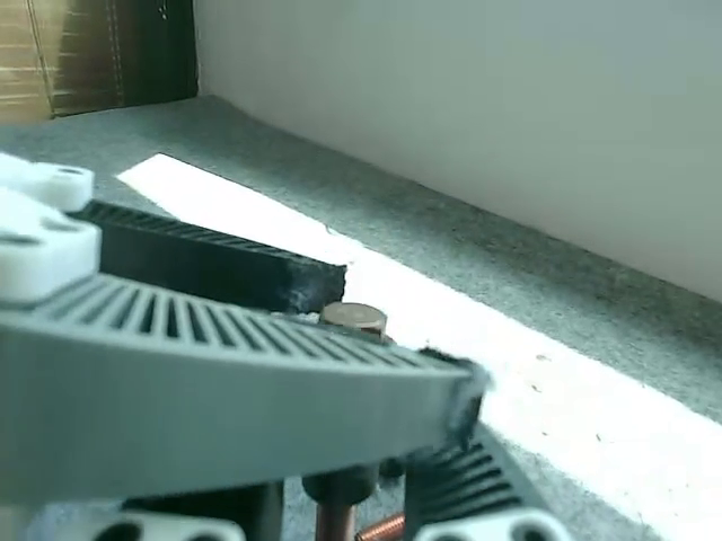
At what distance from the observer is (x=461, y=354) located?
1.073ft

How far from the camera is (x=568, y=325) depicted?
1.204 ft

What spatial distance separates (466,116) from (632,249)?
195 mm

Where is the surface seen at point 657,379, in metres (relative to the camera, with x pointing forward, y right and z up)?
(0.329, 0.182, -0.070)

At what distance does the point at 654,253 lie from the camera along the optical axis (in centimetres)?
43.5

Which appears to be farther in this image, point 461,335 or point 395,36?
point 395,36

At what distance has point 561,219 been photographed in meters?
0.47

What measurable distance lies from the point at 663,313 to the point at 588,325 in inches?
2.81

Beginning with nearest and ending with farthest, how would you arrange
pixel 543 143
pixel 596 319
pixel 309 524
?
pixel 309 524 → pixel 596 319 → pixel 543 143

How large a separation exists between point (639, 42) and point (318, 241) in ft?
0.95

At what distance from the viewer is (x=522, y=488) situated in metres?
0.08

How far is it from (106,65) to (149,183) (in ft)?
0.85

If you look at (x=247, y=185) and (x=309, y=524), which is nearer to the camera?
(x=309, y=524)

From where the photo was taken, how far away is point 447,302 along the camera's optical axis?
37.4cm

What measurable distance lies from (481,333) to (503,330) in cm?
1.8

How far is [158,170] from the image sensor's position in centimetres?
50.9

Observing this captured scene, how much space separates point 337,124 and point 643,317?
386mm

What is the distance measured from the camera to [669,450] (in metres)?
0.28

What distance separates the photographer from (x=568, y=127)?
1.446 feet

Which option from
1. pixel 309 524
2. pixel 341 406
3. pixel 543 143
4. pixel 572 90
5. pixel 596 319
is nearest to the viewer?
pixel 341 406

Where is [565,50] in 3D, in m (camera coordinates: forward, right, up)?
(0.419, 0.157, 0.181)

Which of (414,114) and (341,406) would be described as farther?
(414,114)

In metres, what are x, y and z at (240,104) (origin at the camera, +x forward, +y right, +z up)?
(0.691, -0.180, 0.226)
